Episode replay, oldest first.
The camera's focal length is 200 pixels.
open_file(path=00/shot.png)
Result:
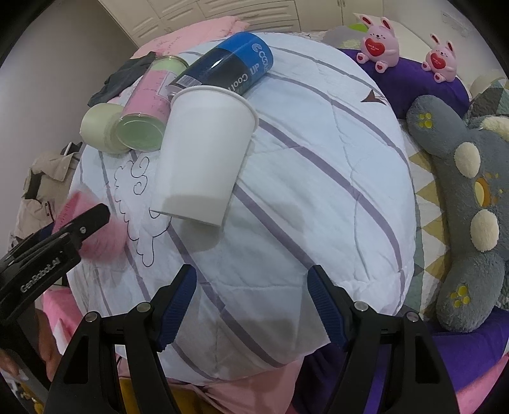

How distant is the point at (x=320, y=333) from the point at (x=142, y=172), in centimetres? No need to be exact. 24
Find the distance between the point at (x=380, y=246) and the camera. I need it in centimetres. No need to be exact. 12
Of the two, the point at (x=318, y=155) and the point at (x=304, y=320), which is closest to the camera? point at (x=304, y=320)
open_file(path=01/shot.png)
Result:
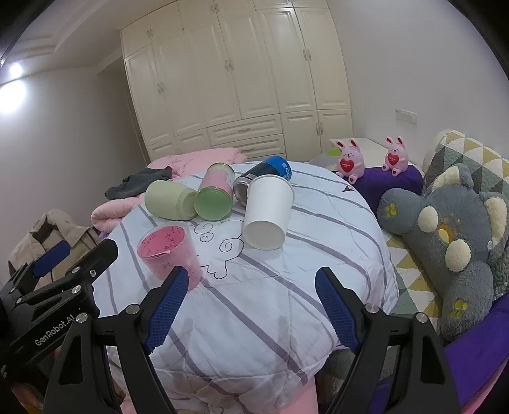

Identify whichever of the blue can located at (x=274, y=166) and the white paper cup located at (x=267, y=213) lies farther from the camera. blue can
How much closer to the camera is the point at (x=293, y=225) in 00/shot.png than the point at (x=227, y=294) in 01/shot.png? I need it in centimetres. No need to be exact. 7
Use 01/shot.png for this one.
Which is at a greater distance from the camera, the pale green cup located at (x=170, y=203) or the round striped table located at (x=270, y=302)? pale green cup
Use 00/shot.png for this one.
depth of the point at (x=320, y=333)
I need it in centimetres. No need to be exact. 11
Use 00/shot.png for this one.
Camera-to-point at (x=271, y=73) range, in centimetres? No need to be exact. 19
